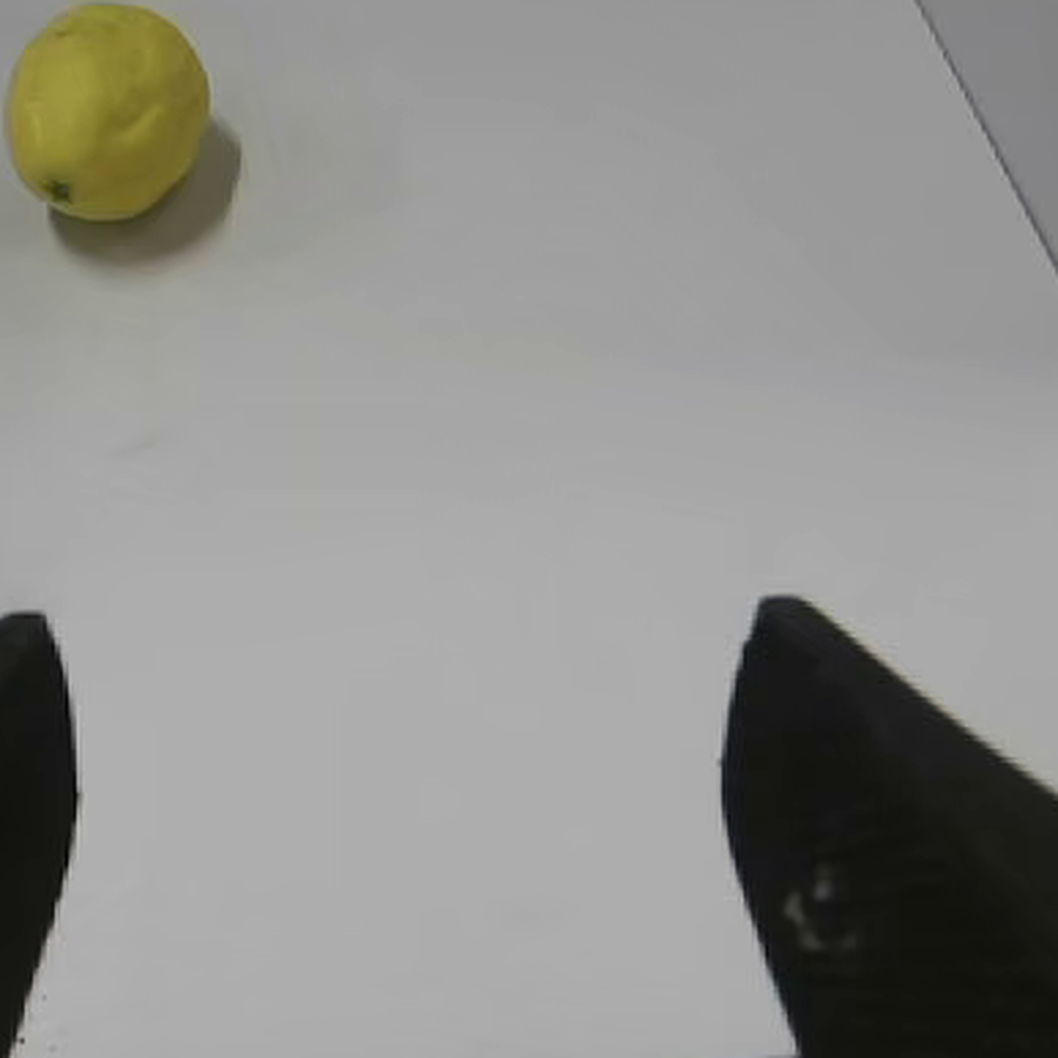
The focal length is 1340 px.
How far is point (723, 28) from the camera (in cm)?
48.6
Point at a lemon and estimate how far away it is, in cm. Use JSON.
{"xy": [110, 113], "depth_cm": 39.1}
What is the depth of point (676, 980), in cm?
29.5
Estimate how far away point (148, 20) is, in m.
0.411
